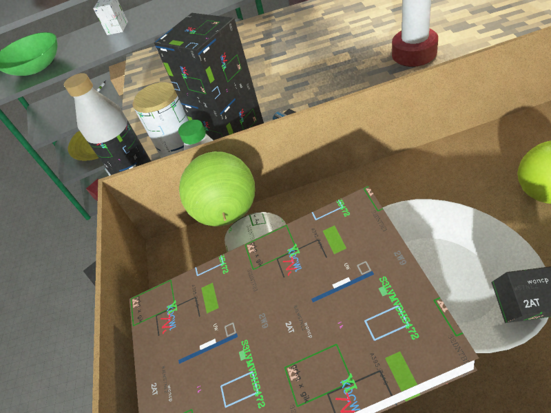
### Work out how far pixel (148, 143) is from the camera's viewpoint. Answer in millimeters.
726 mm

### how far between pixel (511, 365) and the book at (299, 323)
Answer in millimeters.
212 mm

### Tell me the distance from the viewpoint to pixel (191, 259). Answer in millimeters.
543 mm

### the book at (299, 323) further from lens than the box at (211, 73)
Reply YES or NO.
NO

